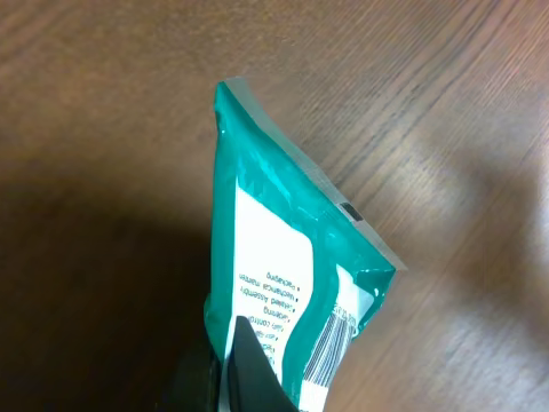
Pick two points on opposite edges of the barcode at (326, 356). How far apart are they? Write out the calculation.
Real size ≈ 2.8 cm
Edges: (315, 382), (346, 314)
Size in pixels = √((346 − 315)² + (382 − 314)²) = 75 px
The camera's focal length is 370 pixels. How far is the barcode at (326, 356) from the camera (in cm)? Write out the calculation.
Depth = focal length × real size ÷ size in pixels = 370 × 2.8 ÷ 75 = 13.8 cm
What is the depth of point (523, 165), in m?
0.24
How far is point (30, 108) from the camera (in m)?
0.16
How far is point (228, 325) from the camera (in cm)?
8.1
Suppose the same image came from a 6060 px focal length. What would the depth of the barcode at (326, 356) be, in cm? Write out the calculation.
Depth = focal length × real size ÷ size in pixels = 6060 × 2.8 ÷ 75 = 226.2 cm
